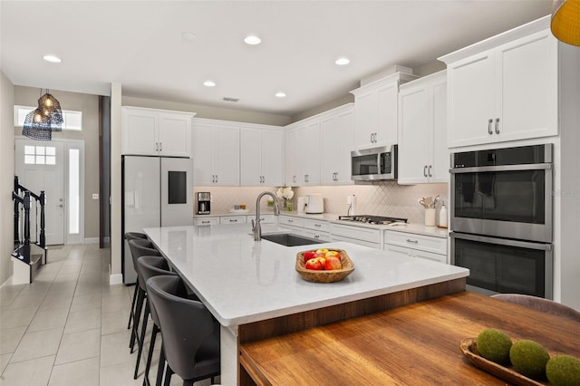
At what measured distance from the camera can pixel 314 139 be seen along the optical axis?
5.46m

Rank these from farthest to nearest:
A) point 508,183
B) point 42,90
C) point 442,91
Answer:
point 42,90 → point 442,91 → point 508,183

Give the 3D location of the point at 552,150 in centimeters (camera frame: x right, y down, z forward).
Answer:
(180, -29, 230)

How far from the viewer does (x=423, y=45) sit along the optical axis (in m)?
3.43

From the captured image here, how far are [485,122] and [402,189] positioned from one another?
65.2 inches

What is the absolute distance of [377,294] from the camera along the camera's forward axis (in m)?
1.41

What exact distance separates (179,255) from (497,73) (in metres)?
2.76

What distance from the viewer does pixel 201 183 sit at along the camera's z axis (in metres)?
5.51

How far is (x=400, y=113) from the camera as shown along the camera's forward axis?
3.84 metres

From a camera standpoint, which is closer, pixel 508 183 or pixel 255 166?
pixel 508 183

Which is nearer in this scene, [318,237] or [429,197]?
[429,197]

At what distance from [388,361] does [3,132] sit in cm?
529

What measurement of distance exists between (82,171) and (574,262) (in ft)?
28.6

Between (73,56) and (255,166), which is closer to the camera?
(73,56)

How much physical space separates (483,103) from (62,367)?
151 inches

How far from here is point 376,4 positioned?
2.65 meters

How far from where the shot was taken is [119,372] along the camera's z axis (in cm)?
238

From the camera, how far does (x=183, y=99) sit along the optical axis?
5426 millimetres

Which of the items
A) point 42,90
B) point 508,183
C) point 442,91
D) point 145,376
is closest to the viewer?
point 145,376

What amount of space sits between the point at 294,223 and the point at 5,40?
412 centimetres

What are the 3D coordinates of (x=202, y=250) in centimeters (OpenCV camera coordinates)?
(-62, 41, 237)

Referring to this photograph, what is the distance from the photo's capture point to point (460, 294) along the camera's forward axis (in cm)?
164

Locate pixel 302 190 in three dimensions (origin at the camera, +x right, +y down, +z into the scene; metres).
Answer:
(0.23, -0.04, 6.39)
